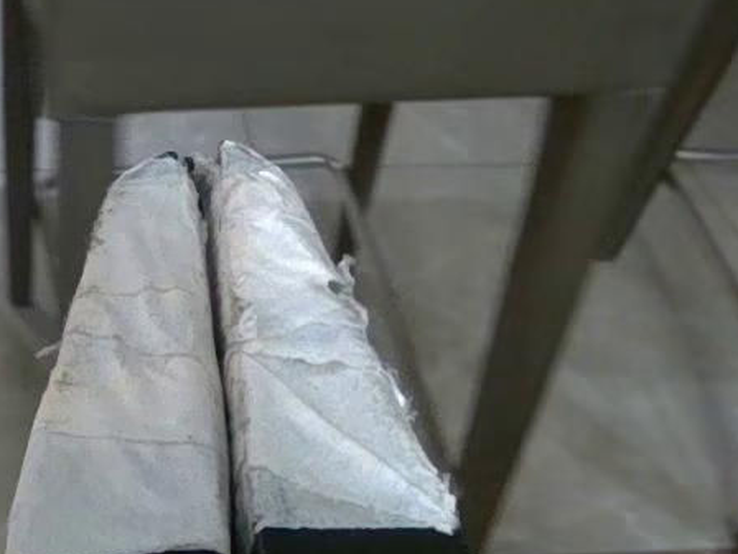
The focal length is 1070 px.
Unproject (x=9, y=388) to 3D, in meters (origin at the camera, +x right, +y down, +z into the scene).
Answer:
(-0.362, 0.114, 1.038)

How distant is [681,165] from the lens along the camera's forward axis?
1.544 metres

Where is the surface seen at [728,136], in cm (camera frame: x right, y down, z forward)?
(48.1, -19.7, 162.4)

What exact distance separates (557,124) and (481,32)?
4.75 inches

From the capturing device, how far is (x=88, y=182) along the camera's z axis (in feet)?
1.929

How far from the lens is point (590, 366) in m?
1.234

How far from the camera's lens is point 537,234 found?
0.753m

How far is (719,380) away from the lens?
125.5 centimetres

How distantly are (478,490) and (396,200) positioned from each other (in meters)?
0.546

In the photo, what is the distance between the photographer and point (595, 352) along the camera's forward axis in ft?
4.108

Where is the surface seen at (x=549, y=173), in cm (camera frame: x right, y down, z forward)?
(11.0, -6.7, 72.4)

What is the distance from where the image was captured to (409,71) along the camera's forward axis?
60.5cm

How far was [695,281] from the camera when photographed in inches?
53.98

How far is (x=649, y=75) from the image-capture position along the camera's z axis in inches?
26.11

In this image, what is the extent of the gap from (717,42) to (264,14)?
0.722 m
